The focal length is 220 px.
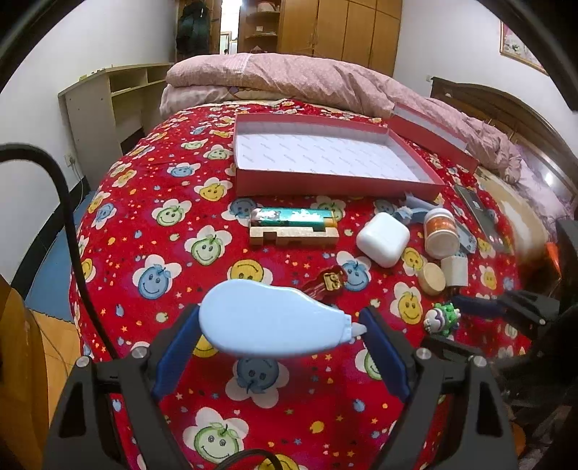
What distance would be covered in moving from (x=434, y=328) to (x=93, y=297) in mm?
279

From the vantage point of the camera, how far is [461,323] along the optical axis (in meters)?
0.15

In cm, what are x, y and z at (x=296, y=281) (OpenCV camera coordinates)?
(1.3, 2.6, 16.9)

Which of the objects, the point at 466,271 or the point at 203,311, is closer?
the point at 203,311

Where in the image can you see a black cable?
(69, 231)

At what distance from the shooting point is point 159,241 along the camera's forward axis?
17.4cm

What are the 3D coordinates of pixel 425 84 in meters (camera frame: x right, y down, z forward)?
(1.683, -1.882, 1.608)

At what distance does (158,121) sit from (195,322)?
2300 mm

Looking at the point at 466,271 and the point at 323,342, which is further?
the point at 466,271

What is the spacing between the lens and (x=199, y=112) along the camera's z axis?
18.57 inches

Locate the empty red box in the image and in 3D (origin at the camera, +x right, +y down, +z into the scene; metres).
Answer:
(325,183), at (0.046, -0.065, 0.214)

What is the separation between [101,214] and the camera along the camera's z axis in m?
0.18

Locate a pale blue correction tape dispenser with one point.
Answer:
(275, 322)

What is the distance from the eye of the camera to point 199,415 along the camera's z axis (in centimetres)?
10.0

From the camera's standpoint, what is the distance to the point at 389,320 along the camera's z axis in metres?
0.15

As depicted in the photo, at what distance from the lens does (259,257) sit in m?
0.18

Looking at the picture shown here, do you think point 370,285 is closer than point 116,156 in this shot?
Yes

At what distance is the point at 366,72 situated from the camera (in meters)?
0.69

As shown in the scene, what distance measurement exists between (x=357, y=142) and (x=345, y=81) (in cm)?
57.2

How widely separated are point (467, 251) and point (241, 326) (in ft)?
0.91
